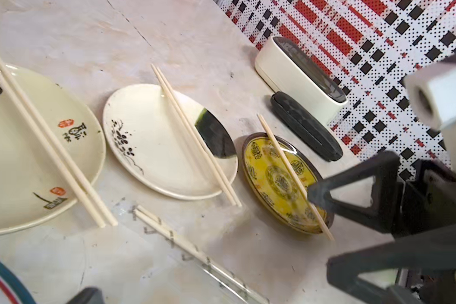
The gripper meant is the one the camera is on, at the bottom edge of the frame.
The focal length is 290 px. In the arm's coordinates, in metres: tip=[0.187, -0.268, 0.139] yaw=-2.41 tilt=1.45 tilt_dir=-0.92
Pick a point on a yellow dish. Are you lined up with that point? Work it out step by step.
Yellow dish: at (266, 175)
Going straight down, the gripper lands: below the image
Gap right in the image ≈ 0.115 m
Gap up in the image ≈ 0.236 m
Image right, in the arm's axes = (cos(yaw), sin(yaw)) = (cos(-2.41), sin(-2.41)) = (-0.744, -0.668)
Image up, in the arm's axes = (-sin(yaw), cos(yaw)) = (0.668, -0.744)
Move = gap right * image right + gap up * image up = 0.115 * (-0.744, -0.668) + 0.236 * (0.668, -0.744) = (0.072, -0.252) m
Goal = tip + move = (0.187, -0.268) + (0.072, -0.252) = (0.259, -0.520) m
Distance to move = sqrt(0.072^2 + (-0.252)^2) = 0.262 m
Lined up (within 0.02 m)? 0.262 >= 0.02, so no
